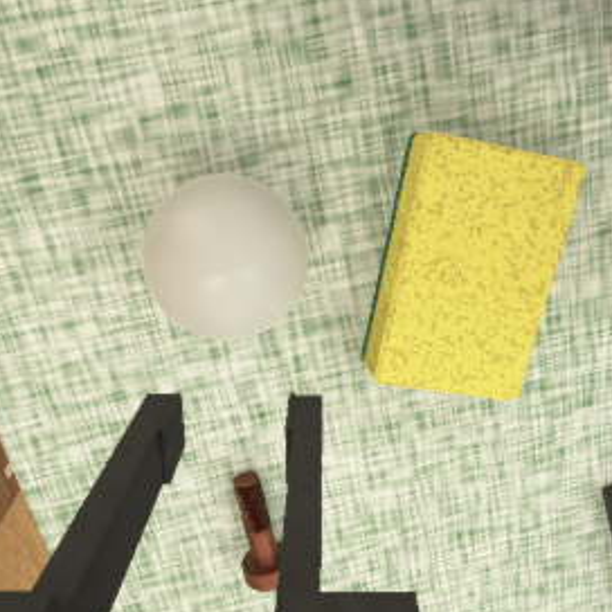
What's the difference between how far the sponge at column 469, row 266 is and how far the ball at column 226, row 257 is from the camera?
39 mm
The bolt at column 257, row 532 — depth?
267 mm
distance from camera to the point at column 394, row 43?
242 mm
Along the viewing direction, how far away is the point at column 322, row 10?
236 mm
